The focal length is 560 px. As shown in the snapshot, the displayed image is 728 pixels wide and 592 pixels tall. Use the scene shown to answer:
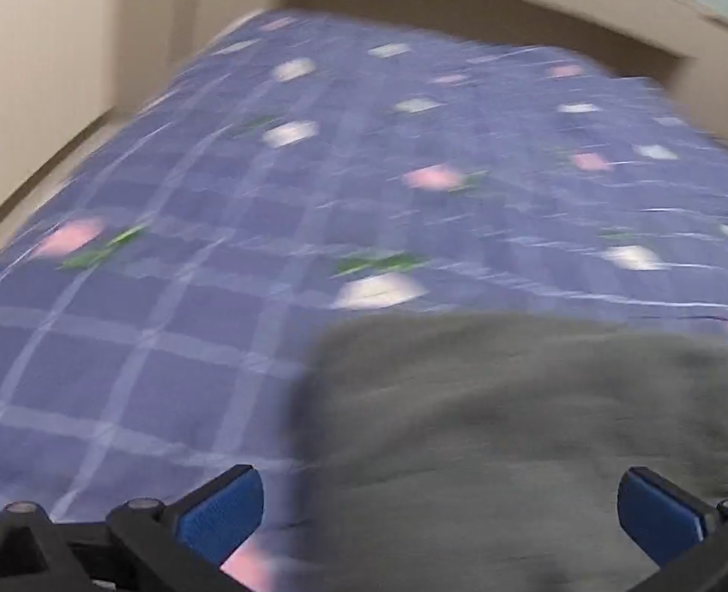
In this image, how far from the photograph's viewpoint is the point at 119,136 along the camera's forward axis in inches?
21.98

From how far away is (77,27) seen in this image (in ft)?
4.587

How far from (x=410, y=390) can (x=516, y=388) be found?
0.047 meters

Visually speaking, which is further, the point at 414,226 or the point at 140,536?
the point at 414,226

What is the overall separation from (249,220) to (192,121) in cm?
21.8

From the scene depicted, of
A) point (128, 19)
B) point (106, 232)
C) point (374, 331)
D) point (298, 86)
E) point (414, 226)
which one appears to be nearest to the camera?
point (374, 331)

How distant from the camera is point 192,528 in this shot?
101 mm

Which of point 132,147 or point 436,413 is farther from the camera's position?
point 132,147

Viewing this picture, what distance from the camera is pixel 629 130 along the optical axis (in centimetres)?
86.4

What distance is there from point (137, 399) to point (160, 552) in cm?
22.7

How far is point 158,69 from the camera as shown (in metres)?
1.703

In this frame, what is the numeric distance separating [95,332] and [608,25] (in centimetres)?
175.5

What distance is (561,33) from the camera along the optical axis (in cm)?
165.7

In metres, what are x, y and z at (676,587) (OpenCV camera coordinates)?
(0.042, 0.040, 0.060)

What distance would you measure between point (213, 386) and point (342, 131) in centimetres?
39.8

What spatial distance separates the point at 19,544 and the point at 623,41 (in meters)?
2.040

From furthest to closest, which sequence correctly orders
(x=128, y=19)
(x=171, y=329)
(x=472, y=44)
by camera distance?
(x=128, y=19)
(x=472, y=44)
(x=171, y=329)

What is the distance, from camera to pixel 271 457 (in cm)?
27.7

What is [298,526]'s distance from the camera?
0.814 feet

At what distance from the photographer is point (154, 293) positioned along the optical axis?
1.148ft

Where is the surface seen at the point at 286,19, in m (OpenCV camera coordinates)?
(-0.174, -0.565, 1.040)

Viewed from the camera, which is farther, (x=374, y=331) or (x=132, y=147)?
(x=132, y=147)

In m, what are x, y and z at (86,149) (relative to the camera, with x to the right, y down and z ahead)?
(-0.925, -0.488, 1.633)
